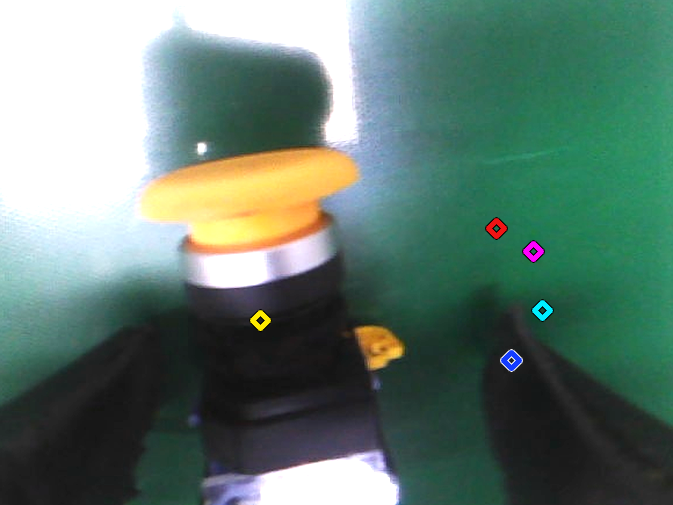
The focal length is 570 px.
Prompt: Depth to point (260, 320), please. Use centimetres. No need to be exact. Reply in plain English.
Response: Depth: 9cm.

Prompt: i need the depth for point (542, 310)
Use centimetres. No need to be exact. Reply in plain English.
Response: Around 13cm.

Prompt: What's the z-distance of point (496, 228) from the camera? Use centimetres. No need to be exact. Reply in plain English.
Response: Approximately 12cm.

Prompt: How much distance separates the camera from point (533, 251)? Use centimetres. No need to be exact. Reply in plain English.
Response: It's roughly 12cm from the lens.

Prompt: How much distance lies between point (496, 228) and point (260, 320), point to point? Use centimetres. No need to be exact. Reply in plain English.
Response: I'd say 6cm.

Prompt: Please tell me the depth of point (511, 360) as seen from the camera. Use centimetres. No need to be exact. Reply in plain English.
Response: Approximately 12cm.

